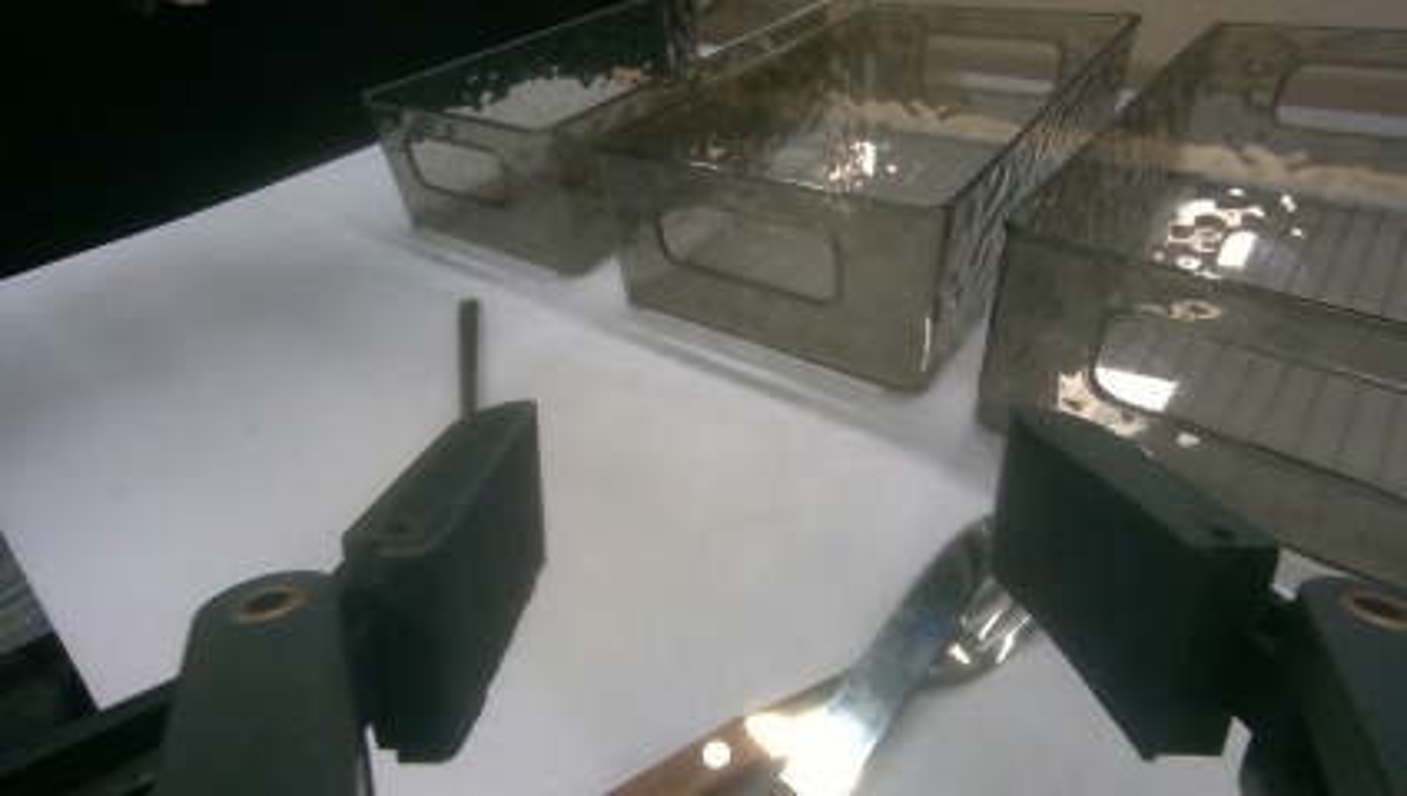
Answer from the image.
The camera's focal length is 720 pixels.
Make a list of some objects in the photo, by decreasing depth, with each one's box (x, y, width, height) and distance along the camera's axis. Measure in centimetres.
- thin dark metal utensil: [458, 298, 23, 120]; 34.8 cm
- gray transparent plastic bin: [365, 0, 461, 275]; 34.7 cm
- gray transparent plastic bin: [597, 3, 541, 388]; 23.9 cm
- silver fork: [926, 574, 113, 113]; 19.5 cm
- gray transparent plastic bin: [979, 27, 428, 560]; 17.4 cm
- silver butter knife: [780, 524, 209, 272]; 16.6 cm

